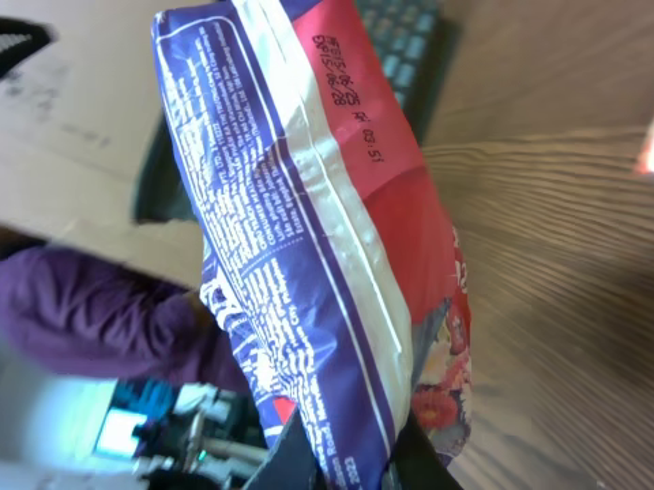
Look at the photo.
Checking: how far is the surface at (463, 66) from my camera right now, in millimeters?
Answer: The surface at (463, 66) sits about 478mm away.
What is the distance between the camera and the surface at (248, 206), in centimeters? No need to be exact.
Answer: That's 8cm.
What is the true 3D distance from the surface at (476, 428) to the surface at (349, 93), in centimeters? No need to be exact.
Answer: My estimate is 24cm.
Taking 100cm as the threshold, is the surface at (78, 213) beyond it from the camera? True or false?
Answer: false
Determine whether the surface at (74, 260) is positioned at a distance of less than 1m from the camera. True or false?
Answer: true
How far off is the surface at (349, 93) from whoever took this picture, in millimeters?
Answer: It's 85mm away.
